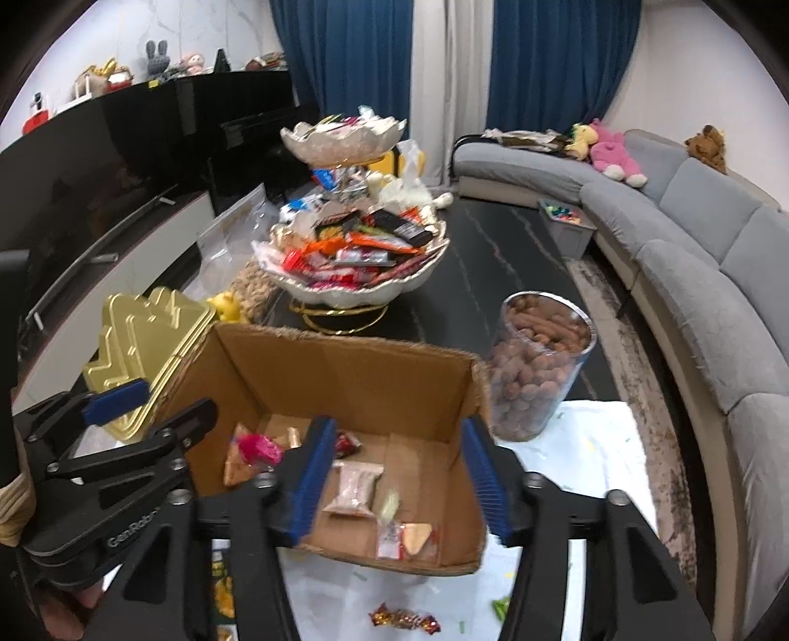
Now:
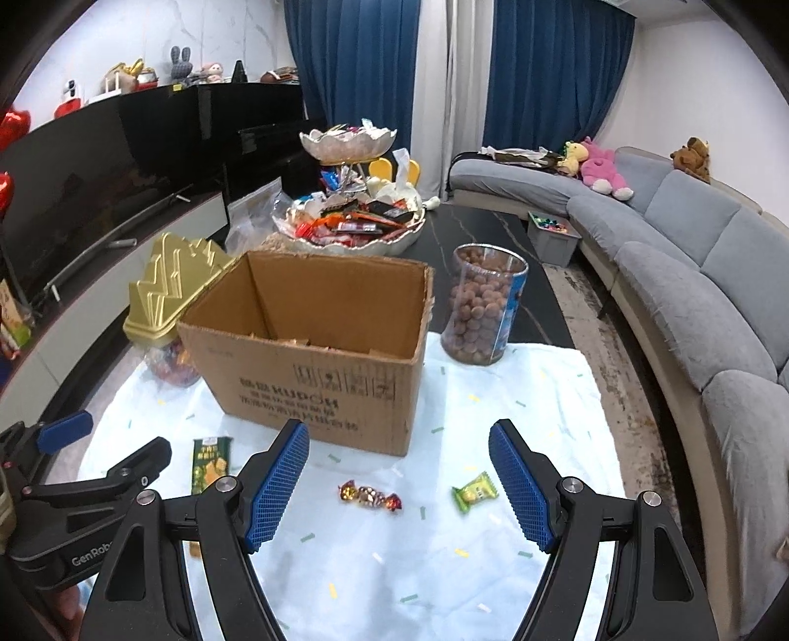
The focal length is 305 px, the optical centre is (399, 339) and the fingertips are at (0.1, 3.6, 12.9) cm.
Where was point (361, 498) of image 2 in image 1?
[396, 623]
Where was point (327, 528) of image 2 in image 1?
out of view
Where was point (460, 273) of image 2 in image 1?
[509, 341]
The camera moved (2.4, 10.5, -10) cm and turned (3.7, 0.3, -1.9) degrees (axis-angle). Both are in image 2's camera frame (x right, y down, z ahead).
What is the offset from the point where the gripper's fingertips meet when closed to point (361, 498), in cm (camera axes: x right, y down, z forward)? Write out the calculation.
Same point in image 1: (396, 623)
Lens distortion: too large to triangulate
Depth by eye ≈ 26.0 cm
Right of the camera ≈ -3.5 cm
Down from the camera ≈ 15.1 cm
Offset = (right, down, depth) − fingertips = (-3.5, 15.1, 26.0) − (0.1, 3.6, 12.9) = (-3.6, 11.5, 13.1) cm
Would closing now pinch that exact spot? no
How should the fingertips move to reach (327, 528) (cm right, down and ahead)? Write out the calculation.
Same point in image 1: out of view, so can't triangulate
Depth by eye ≈ 24.4 cm
Right of the camera ≈ -6.8 cm
Down from the camera ≈ 18.0 cm
Offset = (right, down, depth) − fingertips = (-6.8, 18.0, 24.4) − (0.1, 3.6, 12.9) = (-6.9, 14.4, 11.5) cm
Would closing now pinch that exact spot? no
